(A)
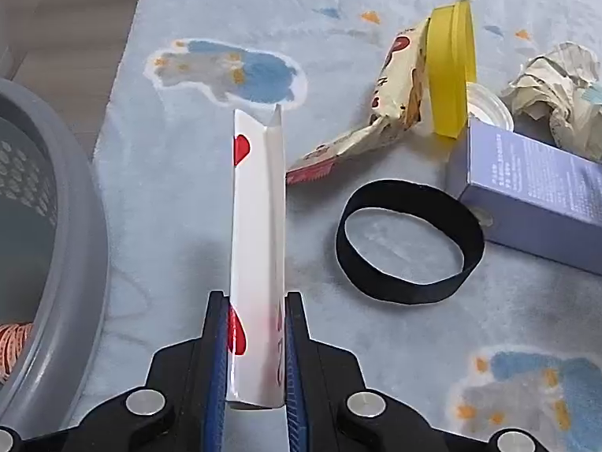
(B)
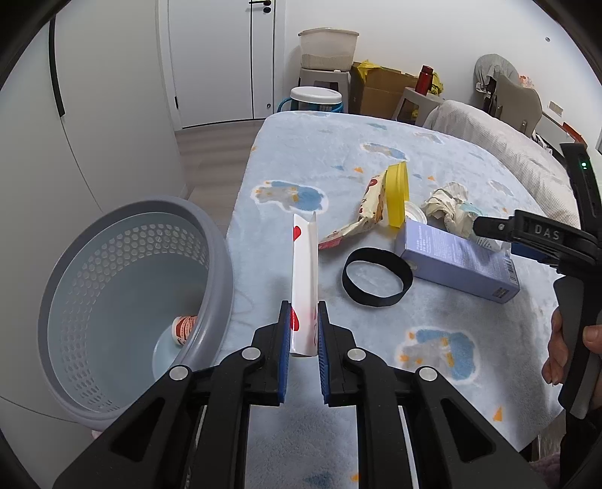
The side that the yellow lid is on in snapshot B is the right.
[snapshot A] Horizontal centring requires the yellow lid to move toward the left.
